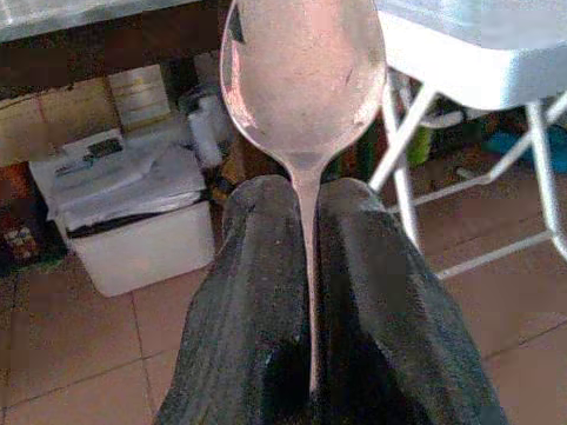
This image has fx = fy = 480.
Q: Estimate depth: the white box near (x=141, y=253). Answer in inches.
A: 41.9
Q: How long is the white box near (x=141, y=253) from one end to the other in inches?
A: 11.2
